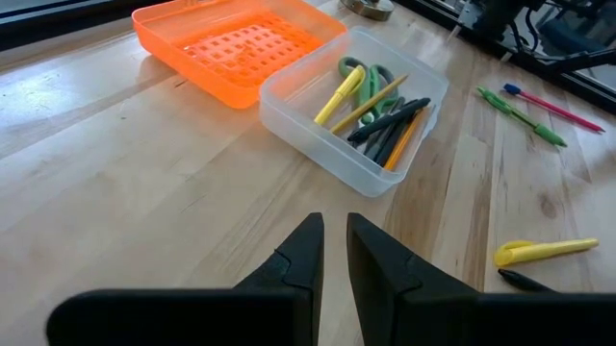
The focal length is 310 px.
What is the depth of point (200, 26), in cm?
32.8
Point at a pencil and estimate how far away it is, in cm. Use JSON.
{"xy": [395, 158], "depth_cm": 27.5}
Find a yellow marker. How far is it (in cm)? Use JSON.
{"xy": [518, 251], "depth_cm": 25.4}
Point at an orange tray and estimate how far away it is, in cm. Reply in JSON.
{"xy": [227, 41], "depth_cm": 33.4}
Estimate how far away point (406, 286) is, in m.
0.060
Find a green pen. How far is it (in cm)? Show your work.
Location: (544, 133)
Opposite edges: (477, 89), (566, 146)
Size in pixels = √((566 − 477)² + (146 − 89)²) = 106 px
True size ≈ 14.4 cm
Depth = focal length × true size ÷ size in pixels = 310 × 14.4 ÷ 106 = 42.1 cm
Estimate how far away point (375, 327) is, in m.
0.075
